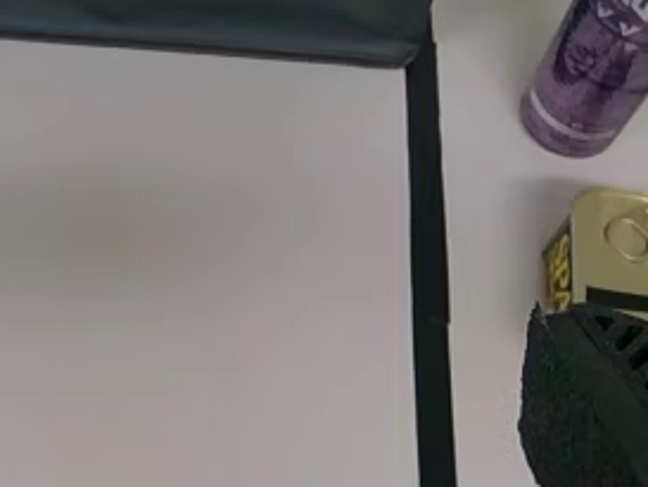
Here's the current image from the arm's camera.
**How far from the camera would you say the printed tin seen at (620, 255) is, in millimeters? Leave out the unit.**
456

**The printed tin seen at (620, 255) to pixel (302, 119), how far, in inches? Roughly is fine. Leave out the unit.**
7

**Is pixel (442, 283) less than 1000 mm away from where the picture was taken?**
yes

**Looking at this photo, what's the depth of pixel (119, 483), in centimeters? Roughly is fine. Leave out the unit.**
42

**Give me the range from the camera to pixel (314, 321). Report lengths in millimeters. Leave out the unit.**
468

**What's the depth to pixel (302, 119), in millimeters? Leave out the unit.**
523

